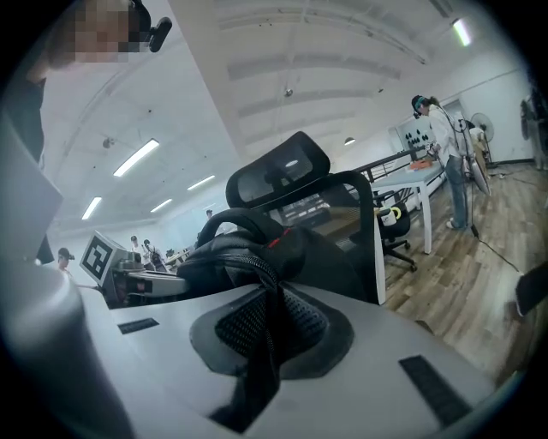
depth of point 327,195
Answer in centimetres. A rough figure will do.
It's roughly 38 cm from the lens.
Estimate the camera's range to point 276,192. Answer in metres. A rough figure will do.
I'd estimate 0.43 m.
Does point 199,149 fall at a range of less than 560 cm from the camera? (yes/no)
Yes
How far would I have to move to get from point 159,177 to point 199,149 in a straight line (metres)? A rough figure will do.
I'd say 2.02 m.
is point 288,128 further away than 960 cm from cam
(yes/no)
No
